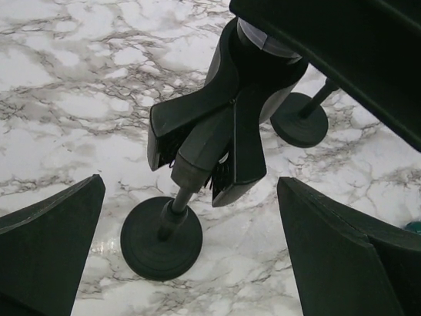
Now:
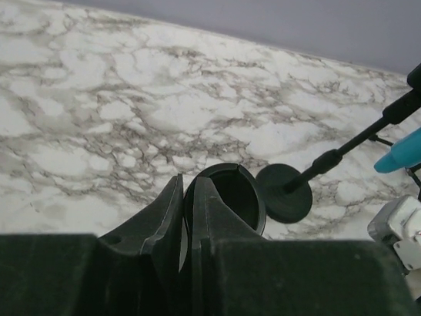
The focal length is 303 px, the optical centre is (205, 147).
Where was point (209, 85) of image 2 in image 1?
[216, 25]
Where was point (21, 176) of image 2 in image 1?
[49, 121]
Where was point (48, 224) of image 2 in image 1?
[81, 161]
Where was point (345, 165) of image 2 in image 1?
hidden
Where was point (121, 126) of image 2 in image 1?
[136, 69]
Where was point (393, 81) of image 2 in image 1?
hidden
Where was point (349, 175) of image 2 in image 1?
hidden
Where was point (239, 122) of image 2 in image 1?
hidden
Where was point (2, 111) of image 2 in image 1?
[23, 65]
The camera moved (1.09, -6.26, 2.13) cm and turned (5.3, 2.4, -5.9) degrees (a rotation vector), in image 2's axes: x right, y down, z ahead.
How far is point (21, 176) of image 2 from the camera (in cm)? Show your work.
In image 1: (49, 121)
Lens distortion: small
Corrected for the turn = (49, 121) rotated by (-5.3, -2.4, 5.9) degrees = (36, 132)
Parallax in y = 132 − 176 = -44 px
Pixels from centre = 132 − 147 = -15 px
Depth = (focal length × move down − pixels from centre × move ahead) / parallax = (303 × (-6.26) − (-15) × 2.13) / (-44) = (-1896.78 − (-31.95)) / (-44) = -1864.83 / (-44) = 42.4 cm
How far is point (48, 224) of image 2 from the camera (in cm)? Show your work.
In image 1: (81, 161)
Lens distortion: small
Corrected for the turn = (81, 161) rotated by (-5.3, -2.4, 5.9) degrees = (63, 176)
Parallax in y = 176 − 224 = -48 px
Pixels from centre = 176 − 147 = 29 px
Depth = (focal length × move down − pixels from centre × move ahead) / parallax = (303 × (-6.26) − 29 × 2.13) / (-48) = (-1896.78 − 61.77) / (-48) = -1958.55 / (-48) = 40.8 cm
